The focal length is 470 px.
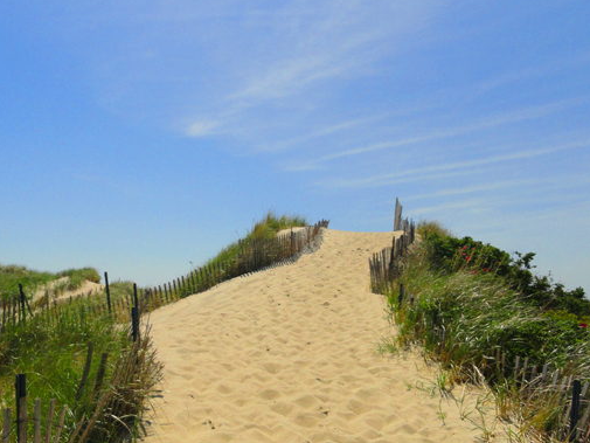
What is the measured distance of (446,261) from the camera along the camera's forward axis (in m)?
10.1

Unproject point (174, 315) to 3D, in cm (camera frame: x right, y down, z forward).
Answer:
(-231, 181, 875)

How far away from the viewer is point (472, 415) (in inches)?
187

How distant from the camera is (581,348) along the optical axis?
5516mm

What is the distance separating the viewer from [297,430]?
4.35 m

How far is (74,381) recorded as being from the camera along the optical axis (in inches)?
152

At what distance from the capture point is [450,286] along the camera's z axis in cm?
723

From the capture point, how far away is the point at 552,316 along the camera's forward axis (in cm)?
728

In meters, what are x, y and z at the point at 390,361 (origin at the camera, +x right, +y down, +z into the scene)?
(1.25, 1.86, 6.21)

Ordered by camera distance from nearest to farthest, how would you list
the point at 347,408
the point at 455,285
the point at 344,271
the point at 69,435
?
1. the point at 69,435
2. the point at 347,408
3. the point at 455,285
4. the point at 344,271

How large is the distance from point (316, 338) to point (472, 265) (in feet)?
13.2

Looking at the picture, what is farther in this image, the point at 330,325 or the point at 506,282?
the point at 506,282

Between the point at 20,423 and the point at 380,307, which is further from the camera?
the point at 380,307

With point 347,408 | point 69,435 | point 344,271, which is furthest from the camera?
point 344,271

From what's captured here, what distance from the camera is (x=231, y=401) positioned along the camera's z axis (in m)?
4.88

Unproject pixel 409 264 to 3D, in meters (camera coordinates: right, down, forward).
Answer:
(2.40, 0.94, 10.14)

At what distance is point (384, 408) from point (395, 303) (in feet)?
11.2

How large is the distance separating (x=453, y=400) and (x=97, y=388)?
3669mm

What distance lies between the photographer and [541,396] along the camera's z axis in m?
4.62

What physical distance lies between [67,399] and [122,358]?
64 centimetres

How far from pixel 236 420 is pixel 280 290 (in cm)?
573

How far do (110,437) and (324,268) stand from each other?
940 cm

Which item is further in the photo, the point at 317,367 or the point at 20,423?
the point at 317,367
